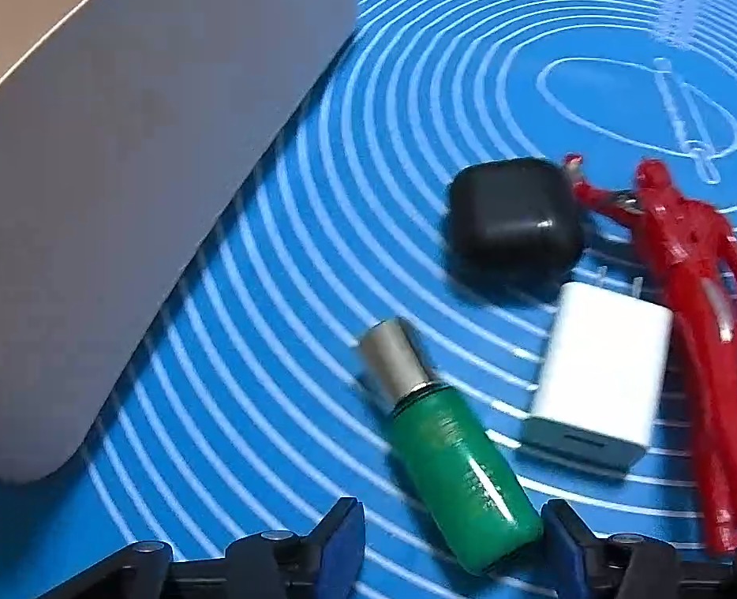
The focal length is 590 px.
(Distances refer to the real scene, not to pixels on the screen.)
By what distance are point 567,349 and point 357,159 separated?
0.12m

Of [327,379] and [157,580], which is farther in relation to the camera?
[327,379]

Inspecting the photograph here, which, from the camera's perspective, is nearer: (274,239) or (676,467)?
(676,467)

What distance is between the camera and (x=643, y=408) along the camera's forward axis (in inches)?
5.92

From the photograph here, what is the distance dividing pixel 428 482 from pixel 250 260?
11.3 cm

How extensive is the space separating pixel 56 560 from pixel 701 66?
365 mm

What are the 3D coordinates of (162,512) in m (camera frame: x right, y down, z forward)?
(-0.069, 0.067, 0.176)

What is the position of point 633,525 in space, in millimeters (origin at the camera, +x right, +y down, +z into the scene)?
(78, 66, 153)

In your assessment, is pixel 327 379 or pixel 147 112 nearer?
pixel 147 112

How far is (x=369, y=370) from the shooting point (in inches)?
6.81

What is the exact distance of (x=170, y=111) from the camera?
17.1 cm

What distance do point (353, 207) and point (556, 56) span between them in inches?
5.36

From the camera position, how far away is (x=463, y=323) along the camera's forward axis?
0.643 ft

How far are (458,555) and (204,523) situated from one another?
0.08m

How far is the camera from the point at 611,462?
158mm

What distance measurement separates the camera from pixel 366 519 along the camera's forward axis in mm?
166

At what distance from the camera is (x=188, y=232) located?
0.21 m

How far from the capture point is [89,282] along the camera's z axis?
16.4 cm

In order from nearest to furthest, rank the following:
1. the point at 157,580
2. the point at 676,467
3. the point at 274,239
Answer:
the point at 157,580, the point at 676,467, the point at 274,239

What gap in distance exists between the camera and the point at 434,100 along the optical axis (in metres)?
0.26

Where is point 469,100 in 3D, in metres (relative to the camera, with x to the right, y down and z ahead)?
(0.043, -0.091, 0.254)

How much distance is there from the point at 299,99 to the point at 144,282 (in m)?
0.11

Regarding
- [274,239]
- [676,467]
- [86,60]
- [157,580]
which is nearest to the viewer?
[157,580]
